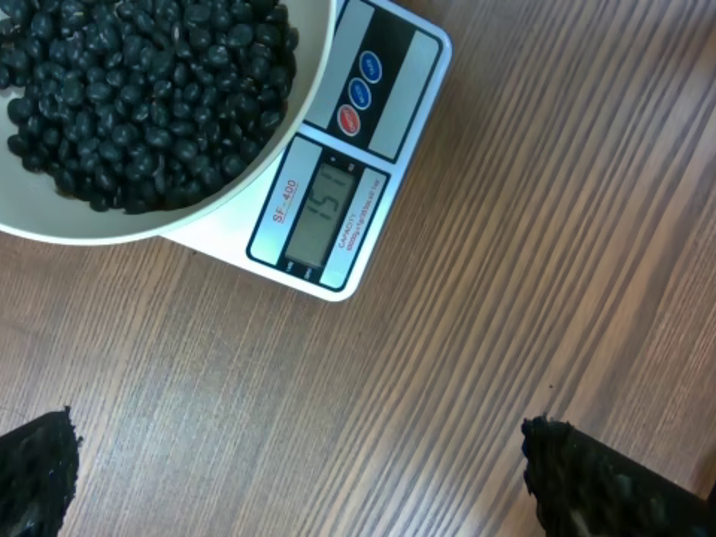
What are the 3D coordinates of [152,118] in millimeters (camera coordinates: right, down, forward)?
(-85, -62, 194)

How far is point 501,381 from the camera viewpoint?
0.295m

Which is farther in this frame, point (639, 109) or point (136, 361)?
point (639, 109)

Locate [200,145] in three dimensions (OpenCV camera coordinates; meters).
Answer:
(-0.066, -0.051, 0.197)

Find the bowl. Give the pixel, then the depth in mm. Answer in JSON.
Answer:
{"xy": [60, 224], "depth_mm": 167}

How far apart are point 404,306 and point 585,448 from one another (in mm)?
196

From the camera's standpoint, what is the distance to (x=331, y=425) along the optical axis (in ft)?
0.927

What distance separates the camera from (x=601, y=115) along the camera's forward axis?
0.937 feet

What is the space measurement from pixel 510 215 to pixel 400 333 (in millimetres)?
92

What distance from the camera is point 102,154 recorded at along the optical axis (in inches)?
7.63

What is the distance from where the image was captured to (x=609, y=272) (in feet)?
0.974

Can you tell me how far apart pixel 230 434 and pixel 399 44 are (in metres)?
0.232

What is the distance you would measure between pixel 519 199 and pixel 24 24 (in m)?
0.260

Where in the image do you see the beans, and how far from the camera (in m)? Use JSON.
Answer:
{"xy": [140, 90], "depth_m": 0.194}

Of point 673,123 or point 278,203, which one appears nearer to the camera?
point 278,203

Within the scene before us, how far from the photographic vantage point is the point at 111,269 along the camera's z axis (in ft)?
0.834

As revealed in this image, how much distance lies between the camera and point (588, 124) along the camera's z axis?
285 millimetres

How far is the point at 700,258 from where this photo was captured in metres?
0.304

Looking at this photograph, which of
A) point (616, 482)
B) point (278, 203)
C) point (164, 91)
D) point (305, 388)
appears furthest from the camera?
point (305, 388)
